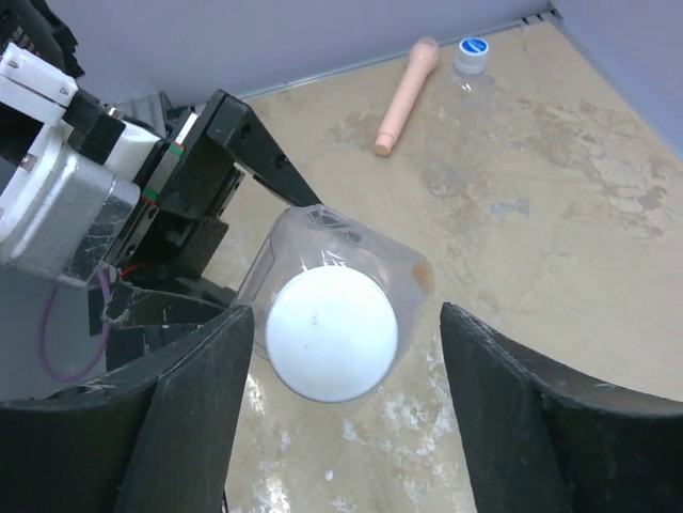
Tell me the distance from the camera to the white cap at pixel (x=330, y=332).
11.7 centimetres

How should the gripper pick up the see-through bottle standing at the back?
Close gently around the sides of its body so the thin clear plastic isn't crushed or knocked over.

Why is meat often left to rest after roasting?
Resting lets the juices settle back through the meat, so less runs out when it is cut.

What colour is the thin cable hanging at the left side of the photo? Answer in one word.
Purple

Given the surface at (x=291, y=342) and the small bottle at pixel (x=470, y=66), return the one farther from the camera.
The small bottle at pixel (x=470, y=66)

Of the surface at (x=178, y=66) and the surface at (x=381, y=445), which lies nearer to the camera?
The surface at (x=381, y=445)

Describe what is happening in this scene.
A robot gripper on the left is holding a clear container with a round white lid above a stained tan surface. A pink stick-like object with a rounded end and a clear bottle with a blue-topped cap are farther back. Two dark gripper fingers reach in from the bottom of the view.

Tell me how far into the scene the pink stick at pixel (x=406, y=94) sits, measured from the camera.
64.2 centimetres

